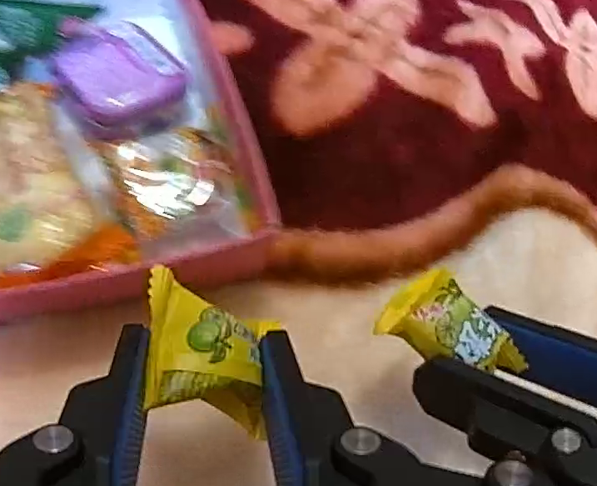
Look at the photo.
- yellow candy in frame: yep
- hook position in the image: not in the image
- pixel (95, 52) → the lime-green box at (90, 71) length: lime-green box not visible
- farther item, pixel (129, 144) vs pixel (562, 164): pixel (562, 164)
- pixel (430, 474) depth value: 7.6 cm
